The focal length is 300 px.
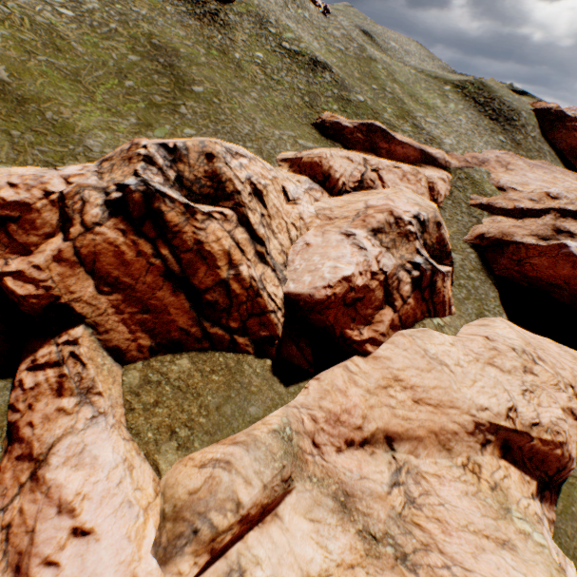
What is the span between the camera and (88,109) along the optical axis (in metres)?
25.0

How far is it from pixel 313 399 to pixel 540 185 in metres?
43.6

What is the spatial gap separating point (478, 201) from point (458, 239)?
7.82m

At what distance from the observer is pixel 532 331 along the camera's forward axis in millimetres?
26303

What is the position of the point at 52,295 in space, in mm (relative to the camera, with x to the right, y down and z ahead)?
(-10679, 320, 14023)

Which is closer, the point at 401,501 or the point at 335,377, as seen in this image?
the point at 401,501

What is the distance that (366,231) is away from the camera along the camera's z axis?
69.6 ft

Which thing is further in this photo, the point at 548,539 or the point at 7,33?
the point at 7,33

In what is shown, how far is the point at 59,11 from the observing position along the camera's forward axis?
30929mm

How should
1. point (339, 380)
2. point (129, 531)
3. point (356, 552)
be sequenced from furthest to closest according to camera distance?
point (339, 380)
point (356, 552)
point (129, 531)

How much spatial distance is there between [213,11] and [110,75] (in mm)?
21704

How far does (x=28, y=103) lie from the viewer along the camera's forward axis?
75.1ft

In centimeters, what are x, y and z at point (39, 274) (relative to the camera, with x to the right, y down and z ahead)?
(-1126, -63, 1402)

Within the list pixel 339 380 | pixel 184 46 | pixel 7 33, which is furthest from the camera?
pixel 184 46

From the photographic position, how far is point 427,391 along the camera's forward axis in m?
17.4

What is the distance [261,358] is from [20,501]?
36.6 feet

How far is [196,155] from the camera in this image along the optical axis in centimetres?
1773

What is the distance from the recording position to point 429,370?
18.0m

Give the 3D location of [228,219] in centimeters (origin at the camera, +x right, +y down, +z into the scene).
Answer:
(-335, -387, 1720)

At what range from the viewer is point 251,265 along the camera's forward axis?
17.7 meters

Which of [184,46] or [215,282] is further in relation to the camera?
[184,46]

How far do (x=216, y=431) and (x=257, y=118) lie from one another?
30214mm

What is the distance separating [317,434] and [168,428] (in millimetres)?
7368
